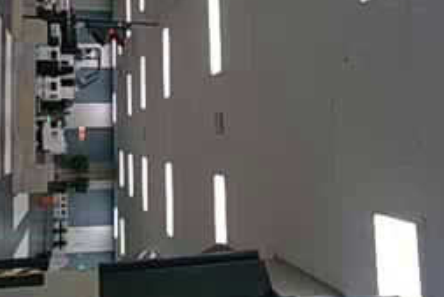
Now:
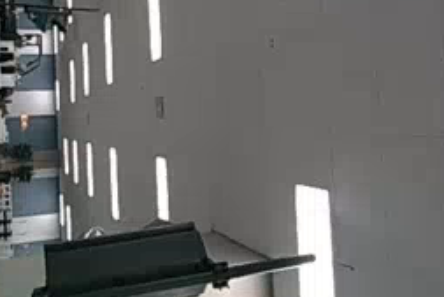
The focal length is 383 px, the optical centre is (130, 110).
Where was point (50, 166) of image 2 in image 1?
[105, 177]
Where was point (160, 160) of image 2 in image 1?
[218, 179]
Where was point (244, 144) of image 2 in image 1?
[313, 166]
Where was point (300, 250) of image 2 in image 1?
[382, 289]
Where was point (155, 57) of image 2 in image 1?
[214, 71]
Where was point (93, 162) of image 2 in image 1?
[149, 176]
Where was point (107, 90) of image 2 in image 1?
[164, 104]
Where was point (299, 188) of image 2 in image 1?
[378, 219]
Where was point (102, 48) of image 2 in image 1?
[160, 62]
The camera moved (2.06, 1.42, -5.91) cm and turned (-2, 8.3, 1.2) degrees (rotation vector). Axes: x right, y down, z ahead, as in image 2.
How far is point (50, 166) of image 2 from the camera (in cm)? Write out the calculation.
In image 1: (105, 177)
Lens distortion: small
Corrected for the turn = (105, 177) rotated by (2, -8.3, -1.2) degrees = (50, 166)
Parallax in x = 50 - 50 = 0 px, too small to triangulate
Depth by eye: about 1433.0 cm
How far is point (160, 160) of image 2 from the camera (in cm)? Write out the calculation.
In image 1: (218, 179)
Lens distortion: small
Corrected for the turn = (218, 179) rotated by (2, -8.3, -1.2) degrees = (162, 163)
Parallax in y = 163 - 160 = 3 px, too small to triangulate
Depth by eye: about 448.5 cm
